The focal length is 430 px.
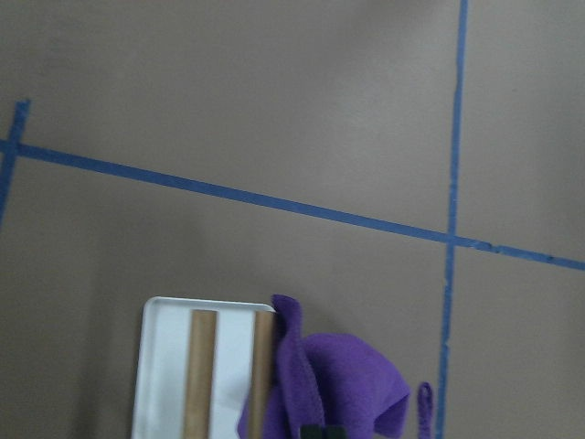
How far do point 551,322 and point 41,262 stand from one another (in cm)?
49.9

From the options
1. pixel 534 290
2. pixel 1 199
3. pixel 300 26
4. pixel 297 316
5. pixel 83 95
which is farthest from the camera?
pixel 534 290

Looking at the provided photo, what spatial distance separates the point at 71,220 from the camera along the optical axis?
1.119 feet

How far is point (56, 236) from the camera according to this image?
337mm

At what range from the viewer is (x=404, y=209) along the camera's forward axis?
0.43 m

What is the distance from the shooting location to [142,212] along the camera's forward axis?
0.36m

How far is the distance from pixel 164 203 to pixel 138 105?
8.8 cm

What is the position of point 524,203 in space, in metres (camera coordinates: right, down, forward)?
(0.255, -0.020, 0.469)

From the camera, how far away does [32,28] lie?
35.1 centimetres

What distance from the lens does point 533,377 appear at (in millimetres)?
443

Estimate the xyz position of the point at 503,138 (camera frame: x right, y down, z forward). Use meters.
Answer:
(0.234, -0.093, 0.473)

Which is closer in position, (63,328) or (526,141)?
(63,328)

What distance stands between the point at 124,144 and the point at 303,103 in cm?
16.8

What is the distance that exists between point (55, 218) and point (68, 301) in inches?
2.63

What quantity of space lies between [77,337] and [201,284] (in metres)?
0.10

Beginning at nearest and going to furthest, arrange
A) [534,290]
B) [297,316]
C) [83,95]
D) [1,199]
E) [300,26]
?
[297,316] → [1,199] → [83,95] → [300,26] → [534,290]

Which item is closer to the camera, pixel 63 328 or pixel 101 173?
pixel 63 328

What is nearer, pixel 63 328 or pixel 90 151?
pixel 63 328

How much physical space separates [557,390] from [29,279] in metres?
0.52

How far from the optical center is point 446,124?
0.45 m

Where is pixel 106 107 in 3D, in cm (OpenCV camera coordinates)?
(-15.8, -9.7, 36.0)

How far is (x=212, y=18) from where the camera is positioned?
1.296ft

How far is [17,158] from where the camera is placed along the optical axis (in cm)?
33.6
